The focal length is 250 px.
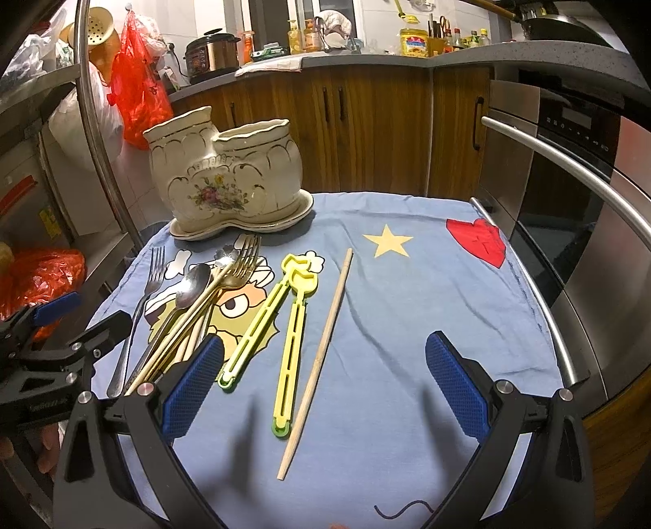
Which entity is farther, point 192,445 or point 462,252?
point 462,252

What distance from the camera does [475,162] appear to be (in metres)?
0.542

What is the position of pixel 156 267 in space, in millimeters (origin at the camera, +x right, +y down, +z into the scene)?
(-199, 0, 253)

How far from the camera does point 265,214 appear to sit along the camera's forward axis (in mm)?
250

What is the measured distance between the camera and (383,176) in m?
1.052

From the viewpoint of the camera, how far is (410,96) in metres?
0.788

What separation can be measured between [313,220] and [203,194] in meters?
0.126

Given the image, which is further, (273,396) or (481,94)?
(481,94)

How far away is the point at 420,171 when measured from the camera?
3.303ft

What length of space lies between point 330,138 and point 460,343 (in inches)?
39.54

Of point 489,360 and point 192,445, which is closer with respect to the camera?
point 192,445

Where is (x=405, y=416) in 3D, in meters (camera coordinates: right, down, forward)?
(0.048, 0.087, 0.121)

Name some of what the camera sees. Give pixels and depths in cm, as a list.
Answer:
- lone wooden chopstick (322,354): 15.8 cm
- blue cartoon cloth (407,285): 20.0 cm

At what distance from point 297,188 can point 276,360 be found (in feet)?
0.569

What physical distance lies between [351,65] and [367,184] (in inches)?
21.43

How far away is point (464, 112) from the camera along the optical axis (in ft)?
1.775

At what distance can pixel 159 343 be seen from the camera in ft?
0.563

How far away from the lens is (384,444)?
110 millimetres
